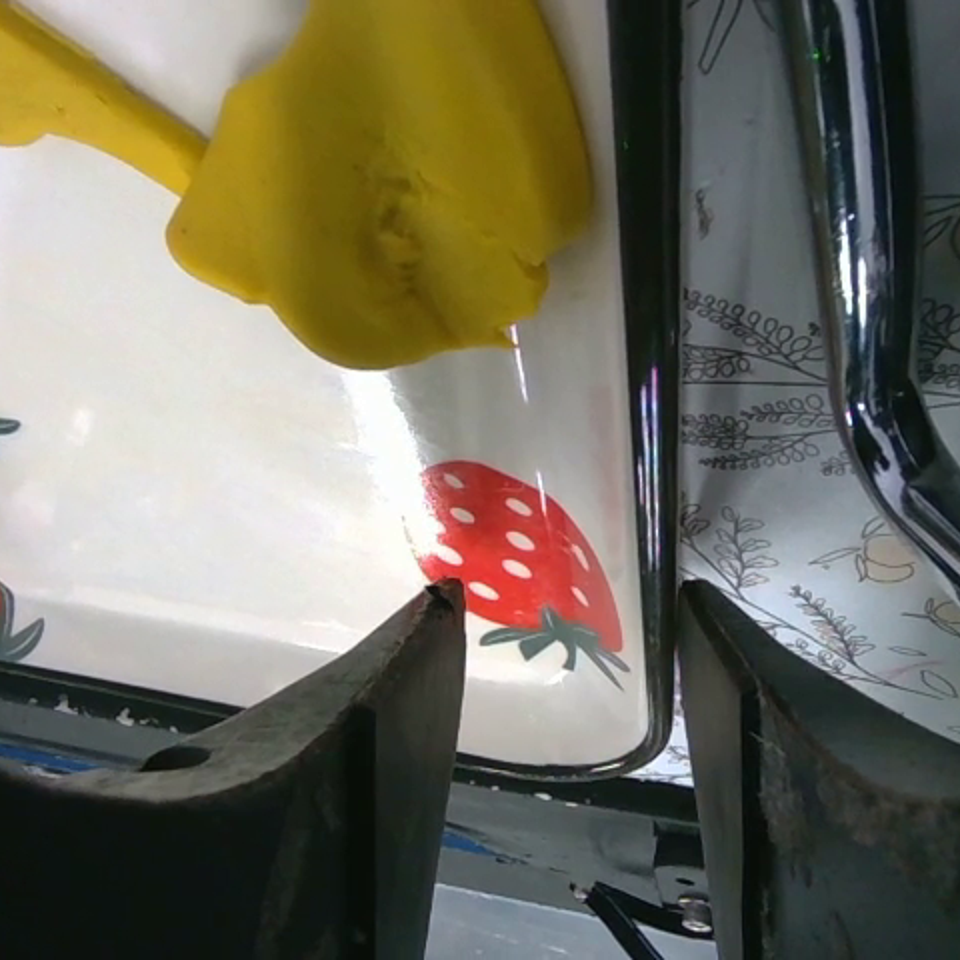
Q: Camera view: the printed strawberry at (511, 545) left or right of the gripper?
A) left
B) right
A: A) left
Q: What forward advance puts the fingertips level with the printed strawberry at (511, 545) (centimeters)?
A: 1.2 centimeters
